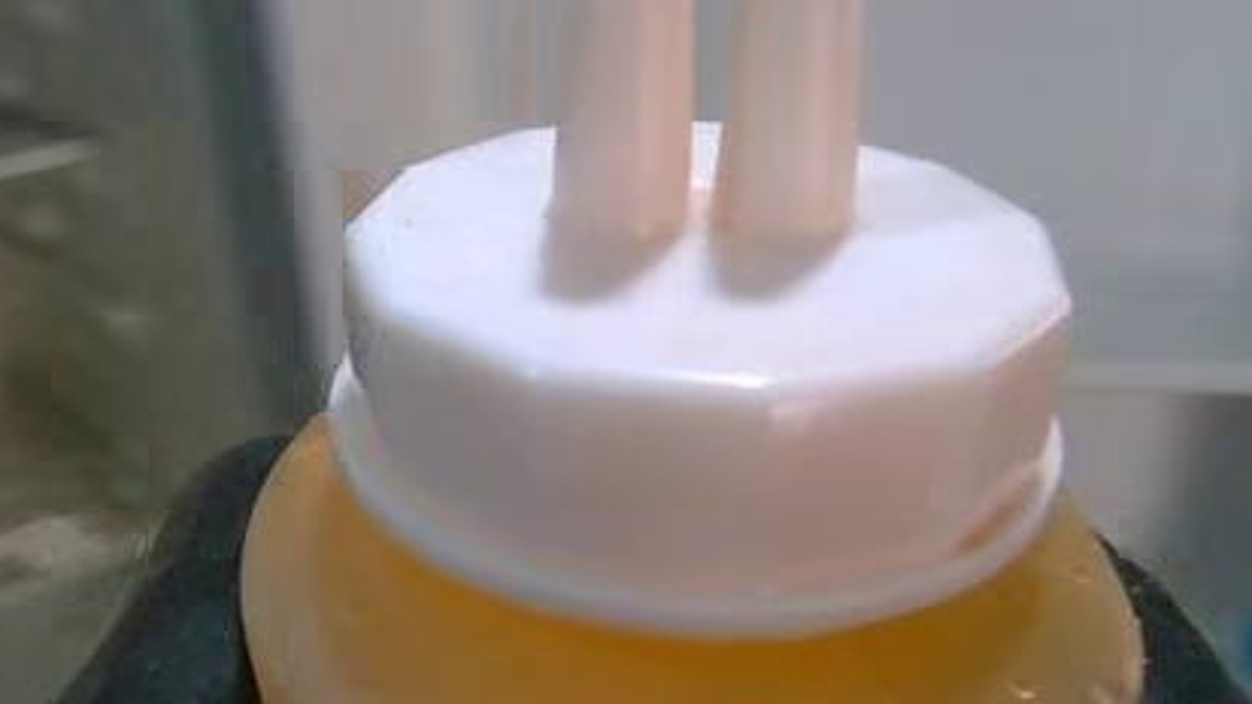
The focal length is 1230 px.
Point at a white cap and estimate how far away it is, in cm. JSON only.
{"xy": [592, 383], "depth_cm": 5.3}
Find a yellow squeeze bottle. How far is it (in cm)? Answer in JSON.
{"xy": [695, 629], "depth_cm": 5.5}
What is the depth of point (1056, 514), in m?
0.064
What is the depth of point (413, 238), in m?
0.063
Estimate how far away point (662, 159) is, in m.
0.061
